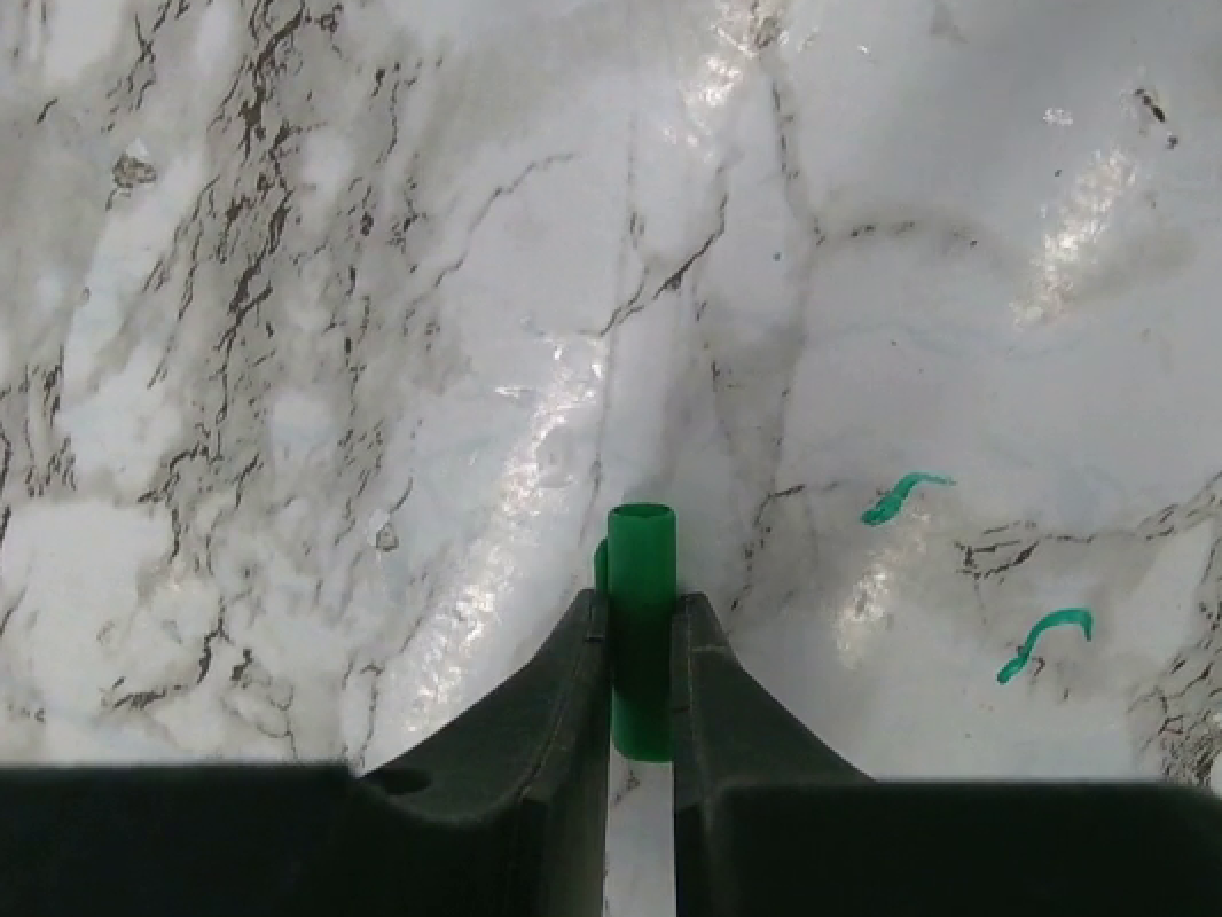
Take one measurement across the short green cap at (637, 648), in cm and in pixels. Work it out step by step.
Real size ≈ 4.2 cm
Endpoints: (637, 503), (637, 759)
Apparent size = 759 - 503 = 256 px
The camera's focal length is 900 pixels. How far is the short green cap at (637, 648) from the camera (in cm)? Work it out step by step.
Depth = focal length * real size / apparent size = 900 * 4.2 / 256 = 14.8 cm
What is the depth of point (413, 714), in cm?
16.0
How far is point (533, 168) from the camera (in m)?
0.138
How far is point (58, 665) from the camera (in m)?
0.162
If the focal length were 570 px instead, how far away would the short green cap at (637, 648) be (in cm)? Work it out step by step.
Depth = focal length * real size / apparent size = 570 * 4.2 / 256 = 9.4 cm
